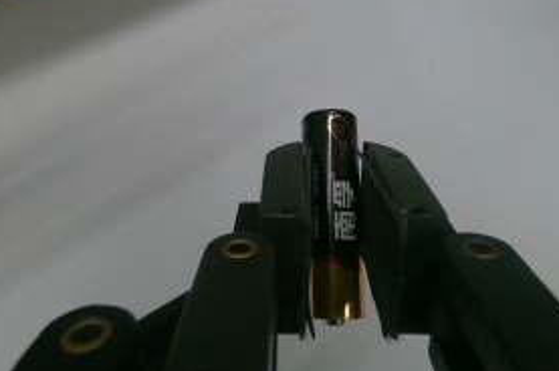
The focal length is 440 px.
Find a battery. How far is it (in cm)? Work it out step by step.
Position in the image: (329, 134)
Edges: (328, 109), (338, 323)
Span in pixels = sqrt((338 - 328)^2 + (323 - 109)^2) = 214 px
True span: about 4.3 cm
Distance from the camera = focal length * true span / span in pixels = 440 * 4.3 / 214 = 8.8 cm
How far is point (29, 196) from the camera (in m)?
0.162
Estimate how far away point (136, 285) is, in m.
0.151
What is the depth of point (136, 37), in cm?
20.5
